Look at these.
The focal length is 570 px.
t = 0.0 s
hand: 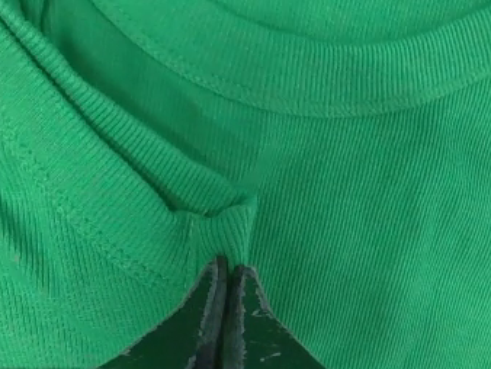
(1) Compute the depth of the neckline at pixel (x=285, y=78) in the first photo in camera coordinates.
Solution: 17.8 cm
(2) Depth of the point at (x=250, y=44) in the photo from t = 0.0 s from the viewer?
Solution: 17.5 cm
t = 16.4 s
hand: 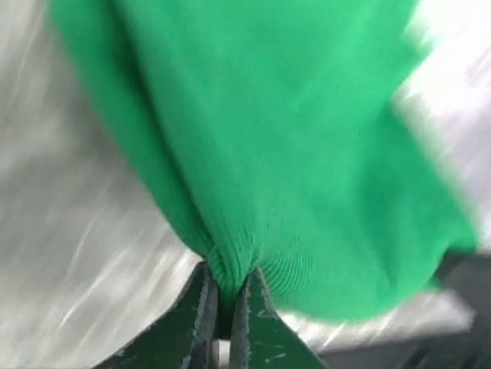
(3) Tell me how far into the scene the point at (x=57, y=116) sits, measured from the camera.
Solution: 21.8 cm
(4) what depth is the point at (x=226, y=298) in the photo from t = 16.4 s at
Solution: 11.8 cm
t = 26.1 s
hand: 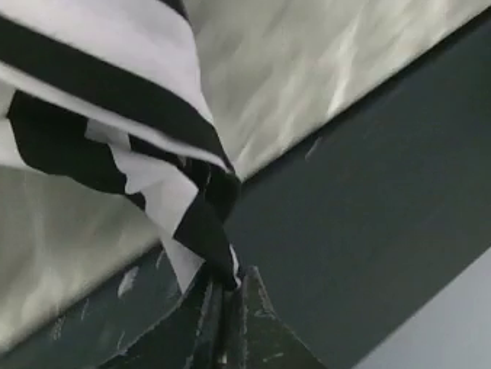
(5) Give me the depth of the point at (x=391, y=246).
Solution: 24.7 cm
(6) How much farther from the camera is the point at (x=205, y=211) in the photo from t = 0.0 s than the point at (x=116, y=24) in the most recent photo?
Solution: 4.4 cm
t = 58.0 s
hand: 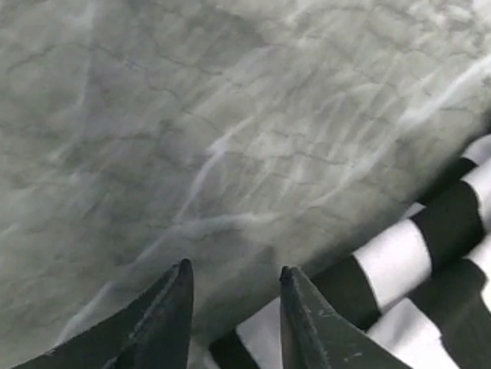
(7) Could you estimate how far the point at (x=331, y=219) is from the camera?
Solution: 16.8 cm
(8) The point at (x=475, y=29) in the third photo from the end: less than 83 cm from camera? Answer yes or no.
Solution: yes
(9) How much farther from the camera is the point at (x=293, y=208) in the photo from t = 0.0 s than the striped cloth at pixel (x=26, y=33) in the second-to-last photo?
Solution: 6.6 cm
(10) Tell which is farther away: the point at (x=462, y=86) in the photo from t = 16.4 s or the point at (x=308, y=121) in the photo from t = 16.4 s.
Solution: the point at (x=462, y=86) in the photo from t = 16.4 s
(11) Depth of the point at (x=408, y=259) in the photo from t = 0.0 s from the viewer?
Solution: 20.5 cm
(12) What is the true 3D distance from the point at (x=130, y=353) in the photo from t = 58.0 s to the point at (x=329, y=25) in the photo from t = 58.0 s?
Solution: 9.9 cm
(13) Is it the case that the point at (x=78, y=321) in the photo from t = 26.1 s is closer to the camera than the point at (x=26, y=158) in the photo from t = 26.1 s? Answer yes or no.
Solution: no
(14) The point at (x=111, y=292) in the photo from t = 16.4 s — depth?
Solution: 25.8 cm
